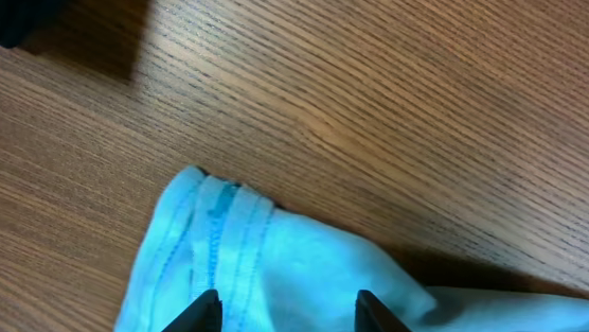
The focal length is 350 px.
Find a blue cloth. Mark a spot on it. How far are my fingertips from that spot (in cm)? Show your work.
Where the fingertips would meet: at (287, 307), depth ~ 9.5 cm
Blue cloth: at (286, 265), depth ~ 14.5 cm
Forward = object depth - fingertip depth = 14.5 - 9.5 = 5.0 cm
Right of the fingertips ~ -0.1 cm
Down from the fingertips ~ 0.0 cm
Distance = sqrt(forward**2 + right**2 + down**2) = sqrt(5.0**2 + (-0.1)**2 + 0.0**2) = 5.0 cm
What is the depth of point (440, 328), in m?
0.143
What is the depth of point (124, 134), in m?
0.143
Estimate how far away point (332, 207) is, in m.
0.146
